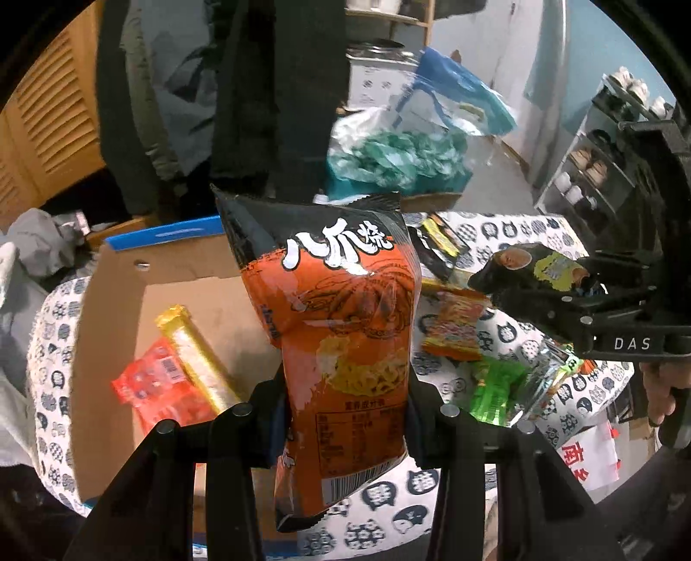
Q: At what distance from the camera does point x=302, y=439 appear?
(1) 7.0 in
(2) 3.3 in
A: 2
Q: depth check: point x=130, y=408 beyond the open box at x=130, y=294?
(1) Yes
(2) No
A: 2
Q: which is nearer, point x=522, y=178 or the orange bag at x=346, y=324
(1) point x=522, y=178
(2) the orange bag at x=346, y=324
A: 2
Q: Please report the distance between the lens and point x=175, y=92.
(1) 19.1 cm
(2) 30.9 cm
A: 2
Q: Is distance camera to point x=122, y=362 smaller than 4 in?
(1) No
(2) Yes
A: 1
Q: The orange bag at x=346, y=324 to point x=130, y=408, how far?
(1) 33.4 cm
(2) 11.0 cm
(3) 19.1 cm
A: 1
